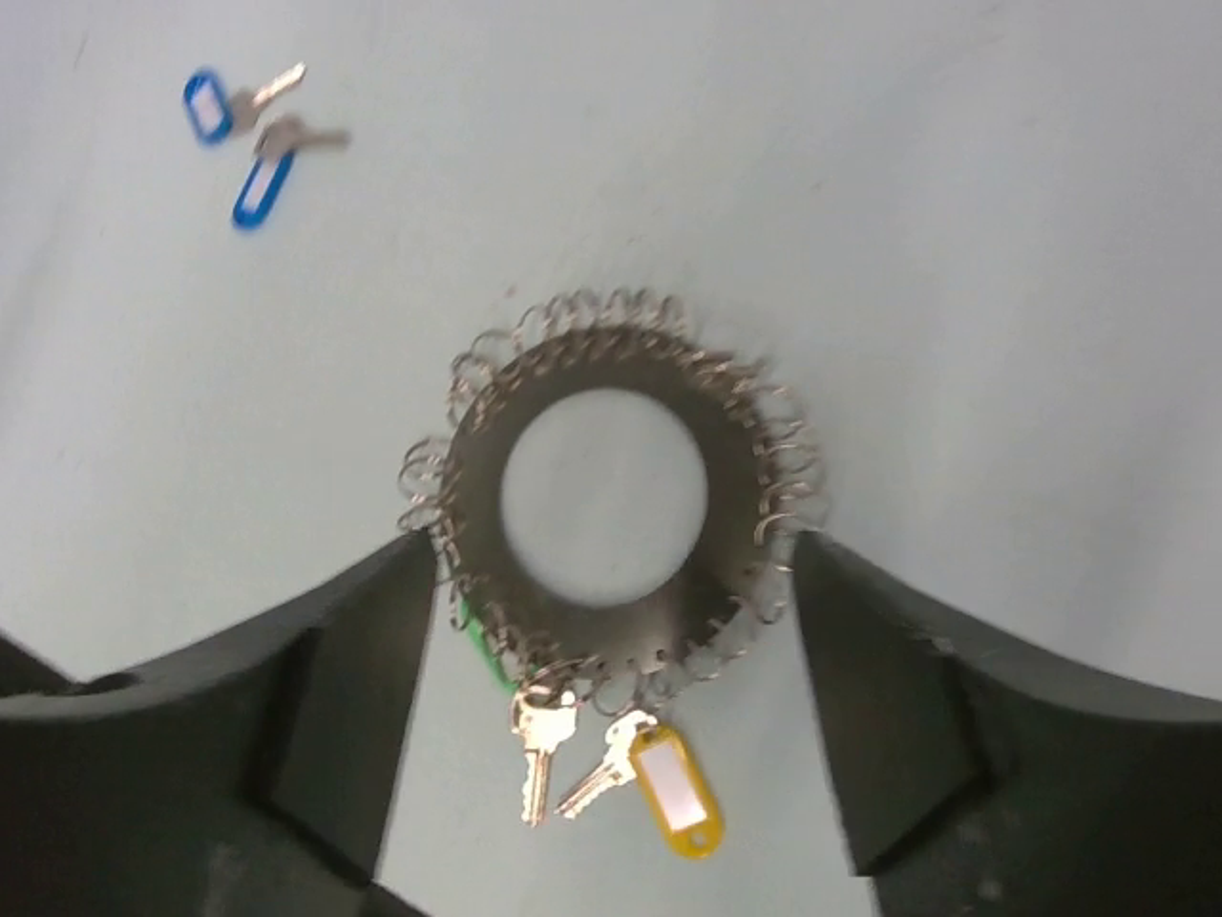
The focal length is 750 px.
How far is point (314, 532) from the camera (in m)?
0.336
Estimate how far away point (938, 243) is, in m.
0.274
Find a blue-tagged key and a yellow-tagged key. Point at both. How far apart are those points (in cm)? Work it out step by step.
Blue-tagged key: pixel (218, 113), depth ≈ 38.9 cm
Yellow-tagged key: pixel (673, 784), depth ≈ 27.0 cm
Gap in the image plane ≈ 37.9 cm
Depth gap = 38.9 − 27.0 = 11.9 cm
Total distance = √(gap in the image plane² + depth gap²) = √(37.9² + 11.9²) = 39.7 cm
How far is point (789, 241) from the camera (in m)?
0.291
